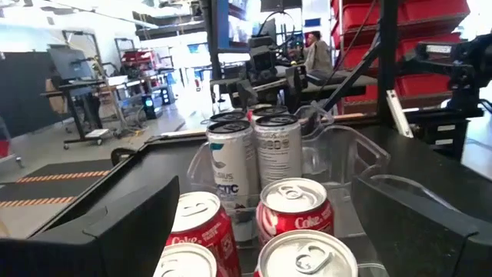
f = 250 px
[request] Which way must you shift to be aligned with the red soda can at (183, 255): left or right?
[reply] Easy: left.
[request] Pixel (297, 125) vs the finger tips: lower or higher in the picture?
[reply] Pixel (297, 125) is higher in the picture.
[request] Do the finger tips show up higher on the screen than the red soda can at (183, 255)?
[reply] Yes.
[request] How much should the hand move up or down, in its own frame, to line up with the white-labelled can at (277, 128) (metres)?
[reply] In the end effector's frame, the vertical correction needed to align with the white-labelled can at (277, 128) is 0.028 metres down.
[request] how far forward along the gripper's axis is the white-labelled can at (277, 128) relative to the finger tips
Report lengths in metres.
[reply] 0.178 metres from the fingertips.
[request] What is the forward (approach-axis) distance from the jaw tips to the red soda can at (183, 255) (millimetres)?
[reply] The red soda can at (183, 255) is 25 millimetres ahead.
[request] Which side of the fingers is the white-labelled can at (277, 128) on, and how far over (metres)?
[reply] About 0.023 metres to the right.
